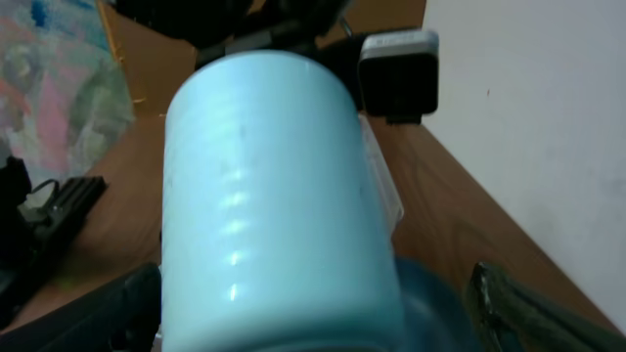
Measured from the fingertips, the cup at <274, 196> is 1.3 inches away.
